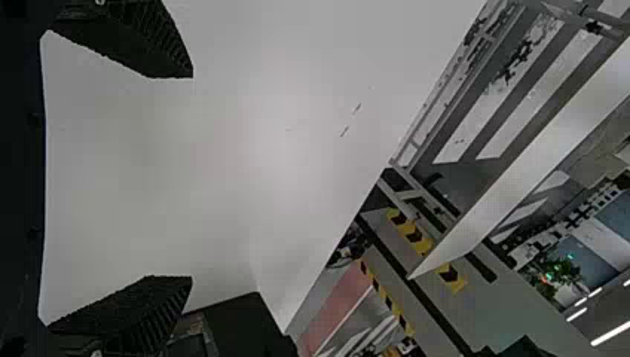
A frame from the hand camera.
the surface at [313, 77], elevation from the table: 0.0in
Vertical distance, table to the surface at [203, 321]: 1.2in
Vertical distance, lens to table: 10.3in
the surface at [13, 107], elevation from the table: 6.3in
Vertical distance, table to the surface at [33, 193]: 6.8in
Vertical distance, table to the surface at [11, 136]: 6.5in
